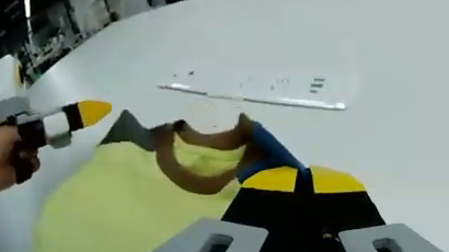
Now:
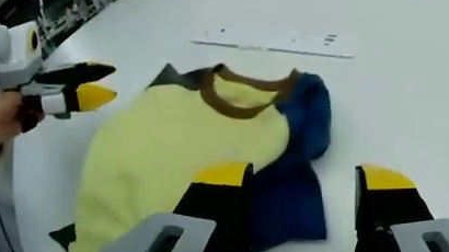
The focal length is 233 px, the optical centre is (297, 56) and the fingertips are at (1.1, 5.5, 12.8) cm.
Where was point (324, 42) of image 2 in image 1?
[310, 88]
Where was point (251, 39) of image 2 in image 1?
[222, 87]
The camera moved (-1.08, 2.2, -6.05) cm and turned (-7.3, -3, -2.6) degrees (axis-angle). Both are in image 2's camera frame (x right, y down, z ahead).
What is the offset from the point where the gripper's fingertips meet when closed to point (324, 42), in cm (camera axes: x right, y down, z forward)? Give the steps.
In image 1: (310, 88)
Lens distortion: small
With the camera's turn undone = (310, 88) rotated by (7.3, 3, 2.6) degrees = (321, 59)
Shift in y = 59 - 42 = 17 px
Pixels from centre = 59 - 56 = 3 px
Depth = (focal length * move down - pixels from centre * move ahead) / shift = (233 * 2.2 - 3 * (-6.05)) / 17 = (512.6 - (-18.15)) / 17 = 530.75 / 17 = 31.2 cm
Right of the camera = (x - centre x) * depth / focal length = (324 - 297) * 31.2 / 233 = 3.6 cm
Down from the camera = (y - centre y) * depth / focal length = (42 - 56) * 31.2 / 233 = -1.9 cm
Offset = (right, down, depth) - fingertips = (3.6, -1.9, 31.2) - (1.1, 5.5, 12.8) = (2.5, -7.4, 18.4) cm
If I closed now, would that point be between the fingertips? no
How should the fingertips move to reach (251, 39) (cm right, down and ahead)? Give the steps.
In image 1: (222, 87)
Lens distortion: too large to triangulate
Depth: about 34.9 cm
Right of the camera: about -7.1 cm
Down from the camera: about -2.6 cm
Offset = (right, down, depth) - fingertips = (-7.1, -2.6, 34.9) - (1.1, 5.5, 12.8) = (-8.2, -8.1, 22.1) cm
If I closed now, would that point be between the fingertips? no
